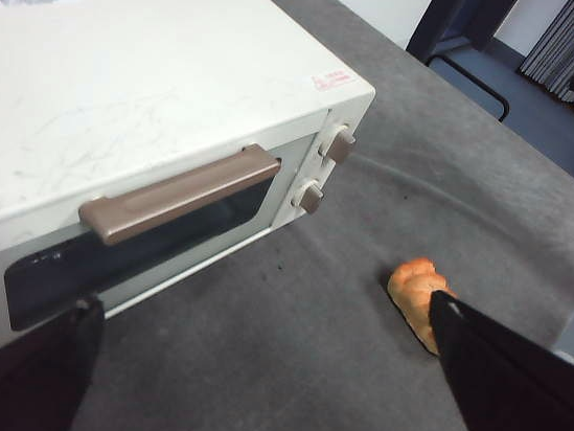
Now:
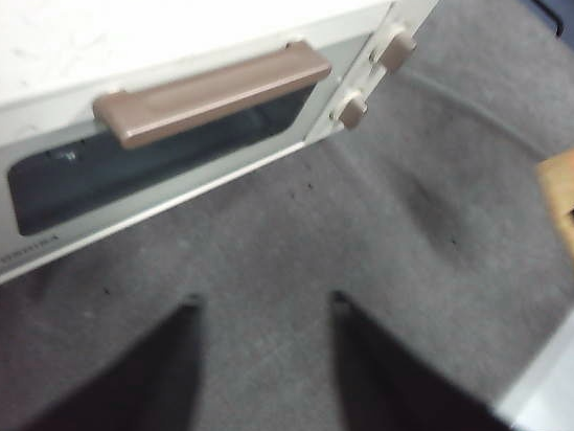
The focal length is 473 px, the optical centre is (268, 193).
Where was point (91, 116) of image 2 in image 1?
[77, 220]
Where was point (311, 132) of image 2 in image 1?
[276, 218]
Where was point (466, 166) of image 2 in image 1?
[424, 240]
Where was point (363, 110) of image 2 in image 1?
[320, 196]
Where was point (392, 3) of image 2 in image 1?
[329, 109]
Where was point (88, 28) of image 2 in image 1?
[75, 150]
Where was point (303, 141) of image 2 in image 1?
[270, 227]
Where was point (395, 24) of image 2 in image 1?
[336, 124]
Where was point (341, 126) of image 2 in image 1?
[303, 211]
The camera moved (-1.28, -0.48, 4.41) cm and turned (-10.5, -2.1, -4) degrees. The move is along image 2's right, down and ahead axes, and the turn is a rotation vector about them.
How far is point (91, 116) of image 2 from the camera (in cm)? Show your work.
Same point in image 1: (77, 220)
Lens distortion: small
Corrected for the turn = (77, 220) rotated by (10.5, 2.1, 4) degrees = (97, 120)
Disparity in x = 97 - 91 = 6 px, too small to triangulate
Depth by eye ≈ 22.4 cm
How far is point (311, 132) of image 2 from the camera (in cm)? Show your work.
Same point in image 1: (276, 218)
Lens distortion: small
Corrected for the turn = (276, 218) rotated by (10.5, 2.1, 4) degrees = (295, 132)
Disparity in x = 295 - 311 = -16 px
Pixels from centre = 295 - 268 = 27 px
Depth = (focal length × move right - pixels from centre × move ahead) / disparity = (473 × (-1.28) - 27 × 4.41) / (-16) = (-605.44 - 119.07) / (-16) = -724.51 / (-16) = 45.3 cm
